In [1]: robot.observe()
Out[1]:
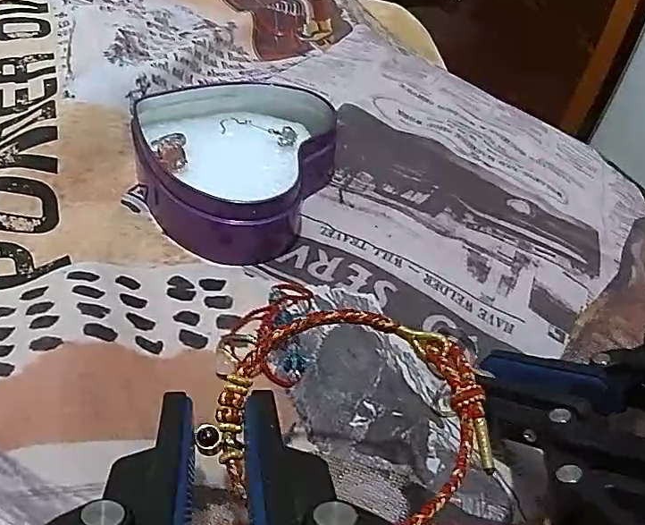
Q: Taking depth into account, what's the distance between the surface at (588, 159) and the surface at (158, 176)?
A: Roughly 0.298 m.
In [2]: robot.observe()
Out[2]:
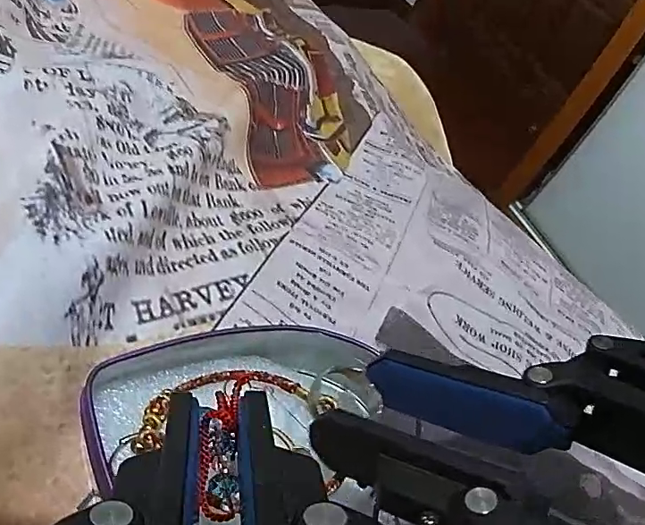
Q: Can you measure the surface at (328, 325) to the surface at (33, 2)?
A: Roughly 0.353 m.
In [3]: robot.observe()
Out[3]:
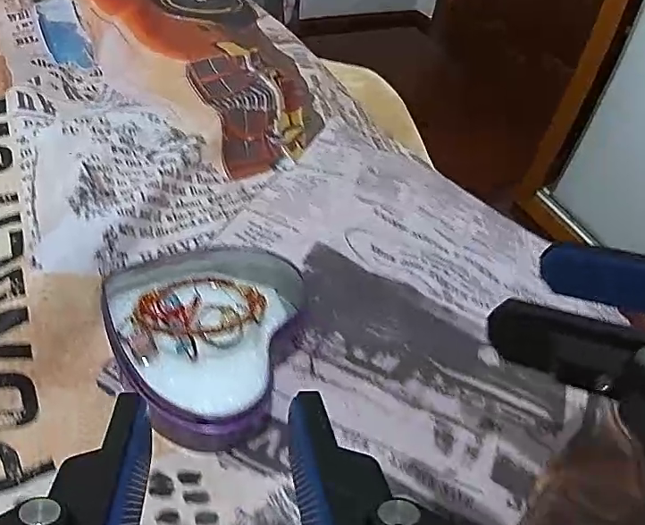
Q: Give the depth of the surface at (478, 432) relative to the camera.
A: Roughly 0.252 m.
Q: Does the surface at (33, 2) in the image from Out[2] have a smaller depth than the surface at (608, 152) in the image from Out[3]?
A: Yep.
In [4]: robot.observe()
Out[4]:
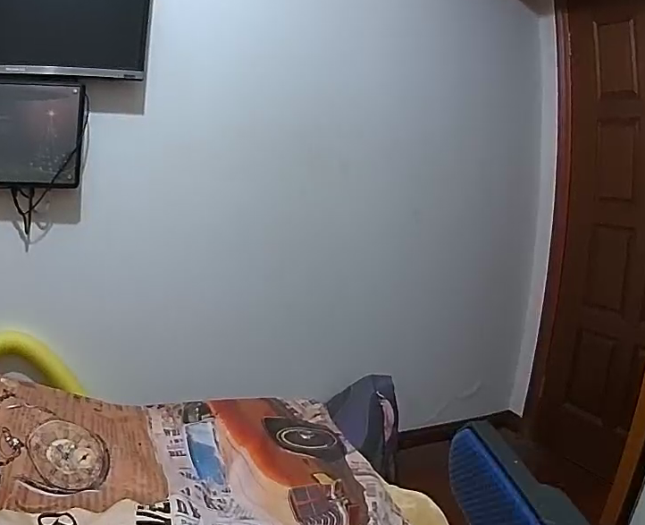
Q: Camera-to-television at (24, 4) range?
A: Roughly 1.219 m.
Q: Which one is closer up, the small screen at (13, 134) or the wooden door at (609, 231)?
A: The small screen.
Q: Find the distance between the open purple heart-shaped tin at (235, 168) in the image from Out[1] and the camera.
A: Roughly 0.239 m.
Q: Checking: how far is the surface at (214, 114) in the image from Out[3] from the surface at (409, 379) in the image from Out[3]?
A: Roughly 0.258 m.
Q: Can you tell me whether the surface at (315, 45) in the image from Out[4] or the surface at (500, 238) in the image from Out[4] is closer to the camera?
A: The surface at (315, 45) in the image from Out[4].
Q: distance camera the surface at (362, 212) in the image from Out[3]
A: Roughly 0.356 m.
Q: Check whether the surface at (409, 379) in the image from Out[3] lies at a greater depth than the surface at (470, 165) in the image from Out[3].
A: Nope.
